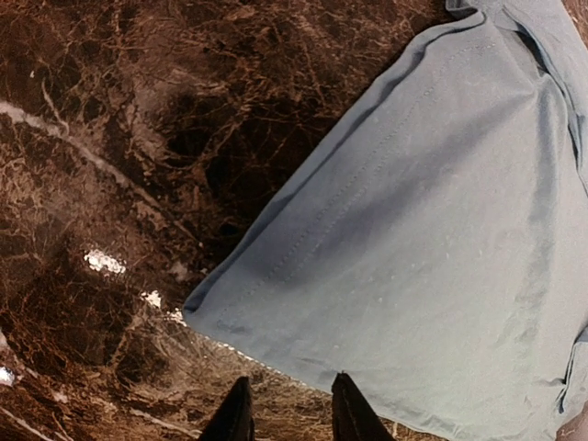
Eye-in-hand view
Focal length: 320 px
As far as I can tell, point (89,54) is 96 mm from the camera.
Seen from the camera, point (222,124) lies at a depth of 115 mm.
From the lens, point (255,362) is about 138 mm away.
Point (50,324) has a depth from the camera of 111 mm.
Point (107,345) lies at a distance from point (47,329) of about 32 mm.
The z-distance from the camera to point (184,193) is 117 mm.
Point (107,345) appears at a camera distance of 120 mm.
Looking through the camera, point (47,329) is about 111 mm away.
